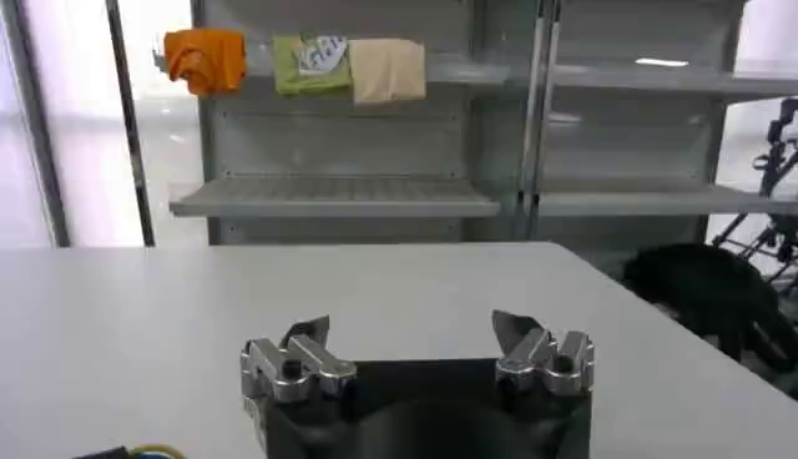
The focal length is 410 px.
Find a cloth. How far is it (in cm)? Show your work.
Pixel: (206, 55)
Endpoints: (167, 62), (245, 62)
Span in the image = 245 - 167 = 78 px
Physical span ≈ 18.3 cm
Distance = focal length * physical span / span in the image = 410 * 18.3 / 78 = 96.2 cm
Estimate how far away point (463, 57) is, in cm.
143.1
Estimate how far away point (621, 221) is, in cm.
160.7
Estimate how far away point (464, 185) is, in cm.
140.3
